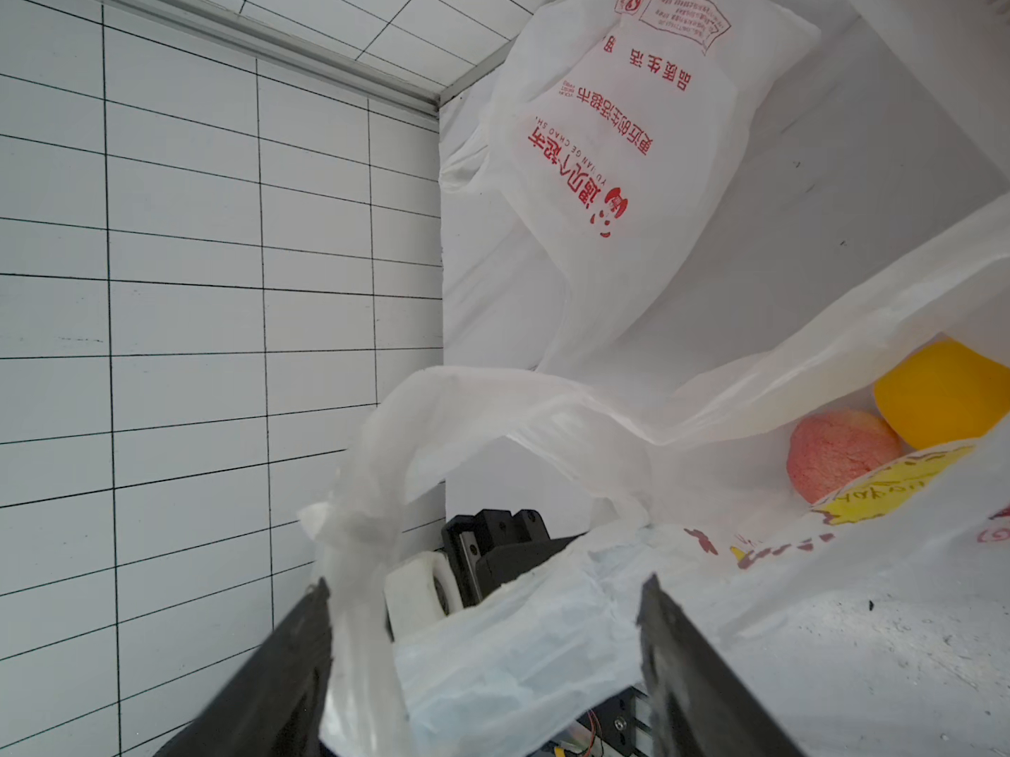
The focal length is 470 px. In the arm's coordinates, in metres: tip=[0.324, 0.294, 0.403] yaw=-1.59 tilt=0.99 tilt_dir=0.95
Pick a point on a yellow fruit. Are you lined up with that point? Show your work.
Yellow fruit: at (951, 399)
Spot straight below the gripper: (901, 443)
Offset right in the image: about 0.026 m
Offset up in the image: about 0.029 m
Image right, in the arm's axes = (cos(yaw), sin(yaw)) = (cos(-1.59), sin(-1.59)) = (-0.019, -1.000)
Image up, in the arm's axes = (-sin(yaw), cos(yaw)) = (1.000, -0.019)
Move = offset right * image right + offset up * image up = 0.026 * (-0.019, -1.000) + 0.029 * (1.000, -0.019) = (0.029, -0.027) m
Target = tip + move = (0.324, 0.294) + (0.029, -0.027) = (0.353, 0.267) m
Length of the move = sqrt(0.029^2 + (-0.027)^2) = 0.040 m
Lined up (within 0.02 m)? 0.040 >= 0.02, so no
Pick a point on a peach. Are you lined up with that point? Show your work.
Peach: at (844, 453)
Spot straight below the gripper: (901, 443)
Offset right in the image: about -0.027 m
Offset up in the image: about -0.009 m
Image right, in the arm's axes = (cos(yaw), sin(yaw)) = (cos(-1.59), sin(-1.59)) = (-0.019, -1.000)
Image up, in the arm's axes = (-sin(yaw), cos(yaw)) = (1.000, -0.019)
Move = offset right * image right + offset up * image up = -0.027 * (-0.019, -1.000) + (-0.009) * (1.000, -0.019) = (-0.008, 0.027) m
Target = tip + move = (0.324, 0.294) + (-0.008, 0.027) = (0.316, 0.321) m
Length of the move = sqrt((-0.008)^2 + 0.027^2) = 0.028 m
Lined up (within 0.02 m)? 0.028 >= 0.02, so no
